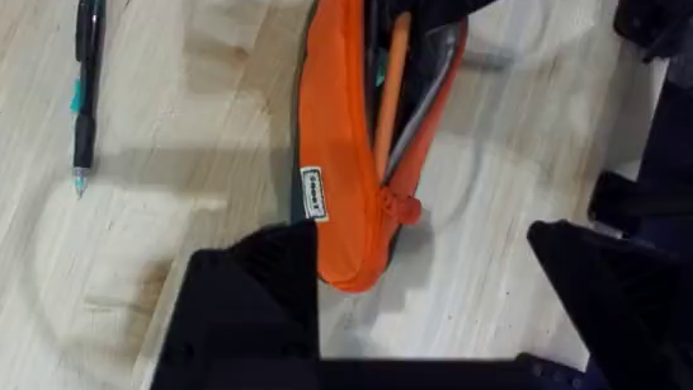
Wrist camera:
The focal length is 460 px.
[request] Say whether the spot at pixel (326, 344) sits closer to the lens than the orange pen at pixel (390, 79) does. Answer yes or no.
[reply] no
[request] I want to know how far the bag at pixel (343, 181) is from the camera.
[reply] around 0.280 m
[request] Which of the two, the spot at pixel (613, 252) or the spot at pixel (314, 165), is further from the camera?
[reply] the spot at pixel (314, 165)
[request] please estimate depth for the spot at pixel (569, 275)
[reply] around 0.158 m
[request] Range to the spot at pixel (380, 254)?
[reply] around 0.281 m
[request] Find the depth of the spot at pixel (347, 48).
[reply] around 0.260 m
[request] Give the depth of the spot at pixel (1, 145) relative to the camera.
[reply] around 0.292 m
